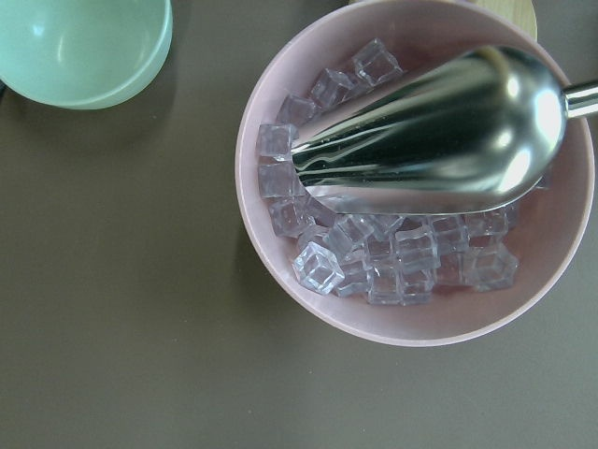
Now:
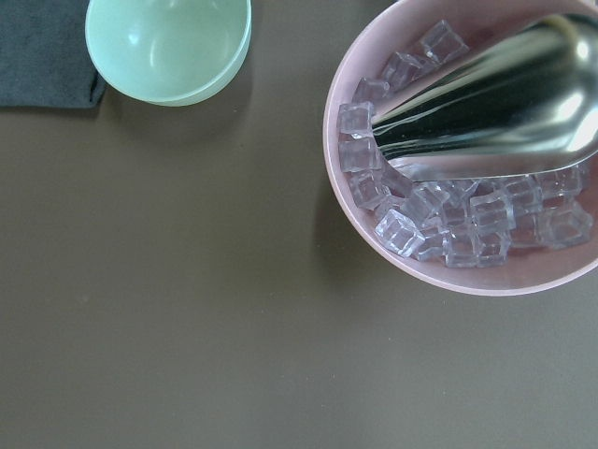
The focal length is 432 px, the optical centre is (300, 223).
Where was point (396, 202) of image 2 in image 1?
[320, 232]
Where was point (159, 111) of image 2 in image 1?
[68, 111]
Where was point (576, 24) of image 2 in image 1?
[509, 60]
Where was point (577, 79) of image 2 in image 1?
[507, 118]
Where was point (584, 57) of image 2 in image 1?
[514, 95]
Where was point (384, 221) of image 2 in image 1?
[304, 253]
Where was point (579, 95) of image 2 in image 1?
[508, 135]
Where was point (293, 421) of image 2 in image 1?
out of view
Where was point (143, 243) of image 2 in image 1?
[42, 260]
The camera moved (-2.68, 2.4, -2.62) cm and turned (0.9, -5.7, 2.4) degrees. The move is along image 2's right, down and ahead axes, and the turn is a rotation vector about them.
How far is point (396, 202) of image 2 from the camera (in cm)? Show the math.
Same point in image 1: (320, 232)
Lens distortion: small
With the camera's turn undone = (320, 232) rotated by (-0.9, 5.7, -2.4) degrees = (364, 237)
Disparity in y = 237 - 202 = 35 px
Pixels from centre = 237 - 223 = 14 px
Depth = (focal length * move down - pixels from centre * move ahead) / disparity = (432 * 2.4 - 14 * (-2.62)) / 35 = (1036.8 - (-36.68)) / 35 = 1073.48 / 35 = 30.7 cm
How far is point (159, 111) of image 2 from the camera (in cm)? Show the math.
Same point in image 1: (68, 111)
Lens distortion: small
With the camera's turn undone = (68, 111) rotated by (-0.9, 5.7, -2.4) degrees = (117, 132)
Disparity in x = 117 - 159 = -42 px
Pixels from centre = 117 - 300 = -183 px
Depth = (focal length * move right - pixels from centre * move ahead) / disparity = (432 * (-2.68) - (-183) * (-2.62)) / (-42) = (-1157.76 - 479.46) / (-42) = -1637.22 / (-42) = 39.0 cm
